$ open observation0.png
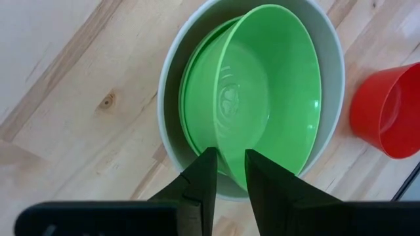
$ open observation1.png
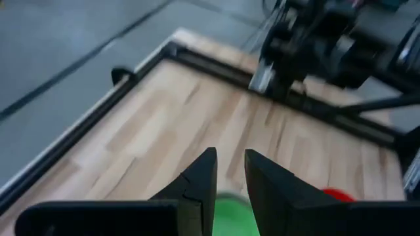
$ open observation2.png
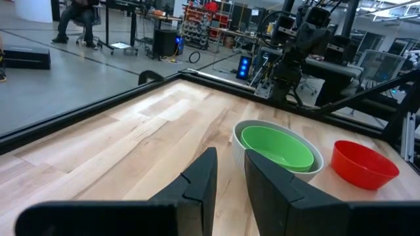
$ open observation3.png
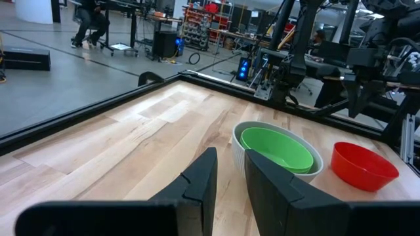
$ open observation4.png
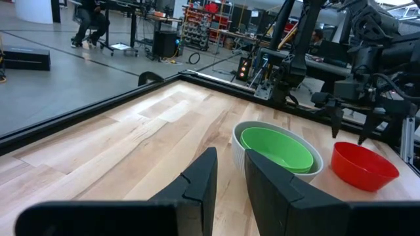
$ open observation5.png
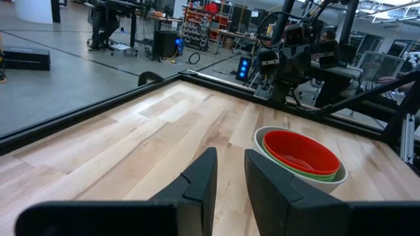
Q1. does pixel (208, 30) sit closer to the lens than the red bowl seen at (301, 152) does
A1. no

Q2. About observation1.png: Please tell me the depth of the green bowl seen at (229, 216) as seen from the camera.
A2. 40.8 cm

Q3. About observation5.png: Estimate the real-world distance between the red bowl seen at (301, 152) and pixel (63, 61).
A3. 355.5 cm

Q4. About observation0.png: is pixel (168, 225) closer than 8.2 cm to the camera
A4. yes

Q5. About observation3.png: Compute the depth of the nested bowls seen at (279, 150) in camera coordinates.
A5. 41.1 cm

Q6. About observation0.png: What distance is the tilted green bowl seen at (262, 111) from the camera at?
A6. 17.5 cm

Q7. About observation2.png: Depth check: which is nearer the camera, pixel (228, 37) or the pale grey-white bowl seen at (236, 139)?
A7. the pale grey-white bowl seen at (236, 139)

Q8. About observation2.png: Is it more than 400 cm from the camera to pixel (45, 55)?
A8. no

